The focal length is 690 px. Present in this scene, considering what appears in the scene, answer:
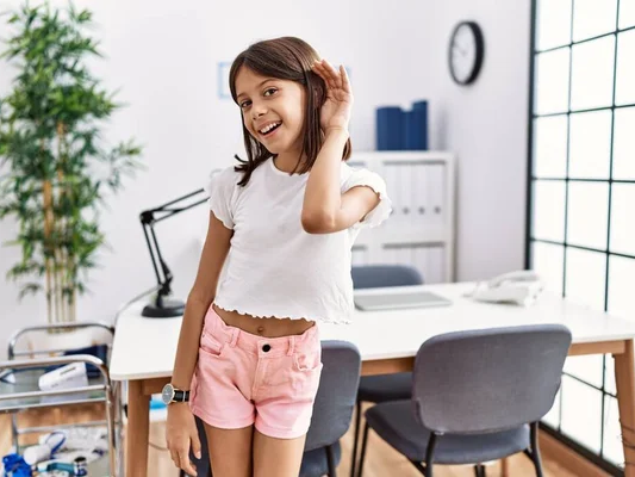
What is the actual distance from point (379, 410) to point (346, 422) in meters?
0.38

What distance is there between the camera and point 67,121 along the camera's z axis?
11.3ft

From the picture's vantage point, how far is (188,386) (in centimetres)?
137

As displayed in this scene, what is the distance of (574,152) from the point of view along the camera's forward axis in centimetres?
290

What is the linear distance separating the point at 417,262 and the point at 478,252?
1.19ft

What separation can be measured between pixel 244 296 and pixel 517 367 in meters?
0.92

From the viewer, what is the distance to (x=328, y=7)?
397cm

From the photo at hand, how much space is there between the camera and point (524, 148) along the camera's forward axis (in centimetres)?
321

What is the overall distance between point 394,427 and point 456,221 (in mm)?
1979

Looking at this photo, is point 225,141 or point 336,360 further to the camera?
point 225,141

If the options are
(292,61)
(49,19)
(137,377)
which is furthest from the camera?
(49,19)

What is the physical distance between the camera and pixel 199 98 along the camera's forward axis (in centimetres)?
385

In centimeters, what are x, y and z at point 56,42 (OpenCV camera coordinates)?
(-128, -96, 339)

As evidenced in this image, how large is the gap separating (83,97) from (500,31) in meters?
2.06

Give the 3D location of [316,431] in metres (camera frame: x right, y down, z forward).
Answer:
(0.00, 0.51, 1.83)

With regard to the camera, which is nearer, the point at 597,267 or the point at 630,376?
the point at 630,376

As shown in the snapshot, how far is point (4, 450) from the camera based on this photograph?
313 centimetres

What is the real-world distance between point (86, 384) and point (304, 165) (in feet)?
4.40

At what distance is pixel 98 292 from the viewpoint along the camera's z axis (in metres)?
3.86

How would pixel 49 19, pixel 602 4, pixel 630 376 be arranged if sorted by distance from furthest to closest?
pixel 49 19 > pixel 602 4 > pixel 630 376

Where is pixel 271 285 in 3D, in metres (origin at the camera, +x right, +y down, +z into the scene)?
(-0.09, 0.09, 1.29)

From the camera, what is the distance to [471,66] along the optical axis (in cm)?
358

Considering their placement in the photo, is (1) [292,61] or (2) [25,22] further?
(2) [25,22]
